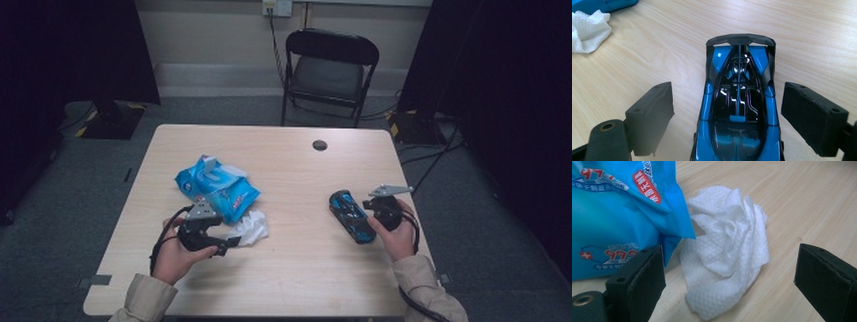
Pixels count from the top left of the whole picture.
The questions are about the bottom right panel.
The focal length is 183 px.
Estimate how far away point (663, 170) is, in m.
0.163
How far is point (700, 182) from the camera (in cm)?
21.6
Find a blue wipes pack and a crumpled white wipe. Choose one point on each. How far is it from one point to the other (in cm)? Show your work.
Blue wipes pack: pixel (597, 210), depth ≈ 10.7 cm
Crumpled white wipe: pixel (725, 248), depth ≈ 14.9 cm
Gap across the image ≈ 8.2 cm
Depth gap = 14.9 - 10.7 = 4.2 cm
Distance = √(gap across the image² + depth gap²) = √(8.2² + 4.2²) = 9.2 cm
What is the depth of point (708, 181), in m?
0.218
